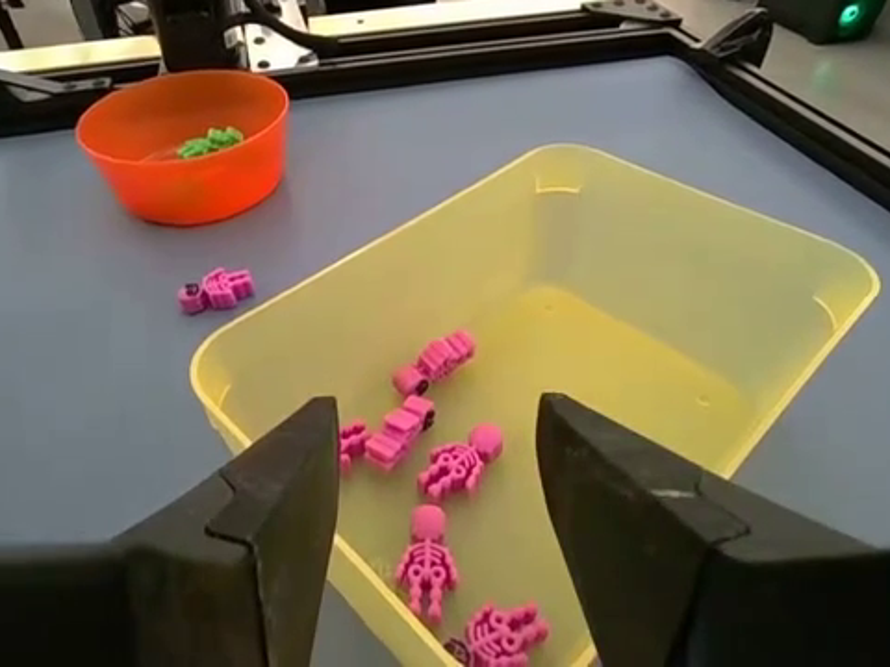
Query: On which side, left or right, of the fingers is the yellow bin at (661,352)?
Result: right
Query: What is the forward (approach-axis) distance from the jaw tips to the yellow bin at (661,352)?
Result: 13.7 cm
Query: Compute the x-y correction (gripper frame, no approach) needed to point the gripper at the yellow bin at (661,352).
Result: 10.6 cm right and 4.0 cm down
